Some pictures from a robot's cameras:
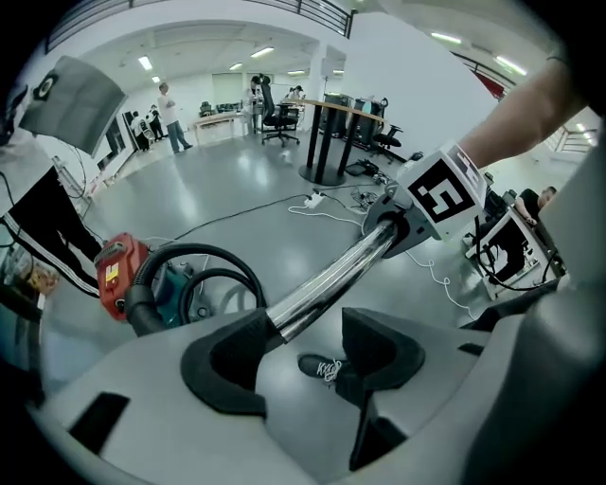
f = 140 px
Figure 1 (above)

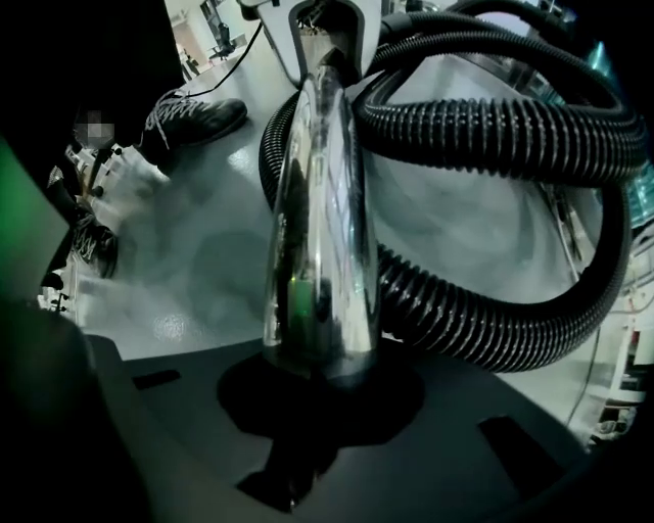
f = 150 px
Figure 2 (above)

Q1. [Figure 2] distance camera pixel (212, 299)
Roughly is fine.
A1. 14 cm

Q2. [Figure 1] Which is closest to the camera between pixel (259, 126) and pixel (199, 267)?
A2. Pixel (199, 267)

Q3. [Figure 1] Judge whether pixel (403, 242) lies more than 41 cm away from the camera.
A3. No

